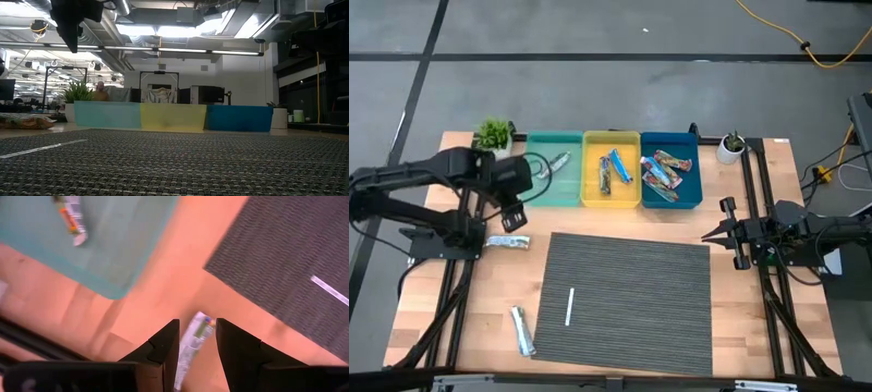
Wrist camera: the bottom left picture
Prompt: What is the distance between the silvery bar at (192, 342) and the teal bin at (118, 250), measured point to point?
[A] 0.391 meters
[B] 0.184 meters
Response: [B] 0.184 meters

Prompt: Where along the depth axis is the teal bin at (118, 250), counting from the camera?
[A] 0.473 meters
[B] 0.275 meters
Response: [B] 0.275 meters

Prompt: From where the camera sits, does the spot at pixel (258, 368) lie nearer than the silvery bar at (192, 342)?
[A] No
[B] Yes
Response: [B] Yes

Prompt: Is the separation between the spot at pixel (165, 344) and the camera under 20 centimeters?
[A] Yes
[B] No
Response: [A] Yes

